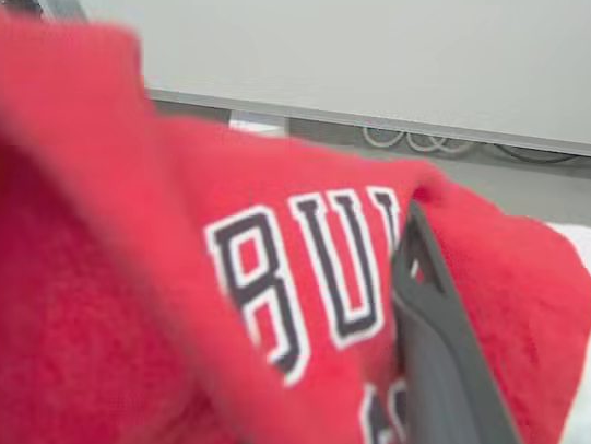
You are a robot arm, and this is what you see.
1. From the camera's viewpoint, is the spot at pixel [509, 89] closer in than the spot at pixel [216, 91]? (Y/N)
Y
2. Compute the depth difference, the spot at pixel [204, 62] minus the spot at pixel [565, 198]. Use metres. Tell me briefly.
Looks like 0.109 m.
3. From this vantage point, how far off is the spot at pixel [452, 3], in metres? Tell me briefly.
The spot at pixel [452, 3] sits about 0.576 m away.
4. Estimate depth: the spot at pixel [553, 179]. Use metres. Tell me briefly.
About 0.719 m.
